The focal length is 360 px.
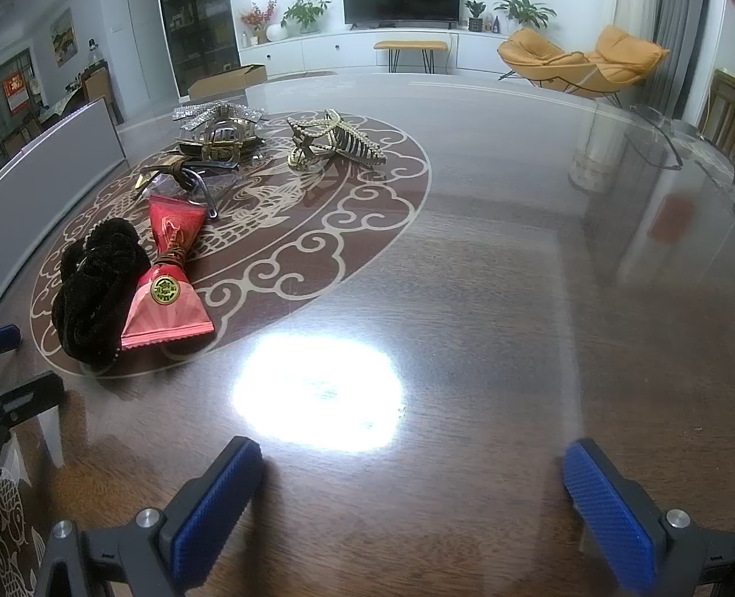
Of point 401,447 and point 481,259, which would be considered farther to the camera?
point 481,259

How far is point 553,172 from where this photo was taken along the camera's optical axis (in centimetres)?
25.4

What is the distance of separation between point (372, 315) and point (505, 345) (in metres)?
0.063

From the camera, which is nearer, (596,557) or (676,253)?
(596,557)

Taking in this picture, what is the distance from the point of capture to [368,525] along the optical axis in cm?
10.5

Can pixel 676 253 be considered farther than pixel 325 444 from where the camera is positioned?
Yes

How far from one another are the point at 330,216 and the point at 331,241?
0.088 feet

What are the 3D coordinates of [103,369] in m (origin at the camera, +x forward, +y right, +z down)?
(0.162, -0.154, 0.034)

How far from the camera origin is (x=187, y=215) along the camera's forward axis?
0.219 meters

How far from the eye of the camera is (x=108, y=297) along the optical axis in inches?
6.65

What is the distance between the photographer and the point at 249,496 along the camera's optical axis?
0.103 meters

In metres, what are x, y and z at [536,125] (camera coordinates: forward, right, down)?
(0.330, 0.178, -0.198)

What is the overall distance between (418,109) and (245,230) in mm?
257

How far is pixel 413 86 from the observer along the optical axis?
0.441m

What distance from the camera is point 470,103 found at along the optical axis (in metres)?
0.378

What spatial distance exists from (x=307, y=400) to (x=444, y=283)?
87 mm

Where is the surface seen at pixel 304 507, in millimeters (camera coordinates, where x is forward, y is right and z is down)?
(111, -25, 74)

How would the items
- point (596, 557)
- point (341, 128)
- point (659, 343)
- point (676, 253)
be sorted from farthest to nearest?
point (341, 128), point (676, 253), point (659, 343), point (596, 557)

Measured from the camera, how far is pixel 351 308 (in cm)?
17.0

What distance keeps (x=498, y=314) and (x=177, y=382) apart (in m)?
0.158

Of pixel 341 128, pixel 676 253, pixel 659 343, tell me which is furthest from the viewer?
pixel 341 128

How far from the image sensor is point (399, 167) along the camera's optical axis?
0.865 ft

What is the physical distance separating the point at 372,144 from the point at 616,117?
40.0 cm
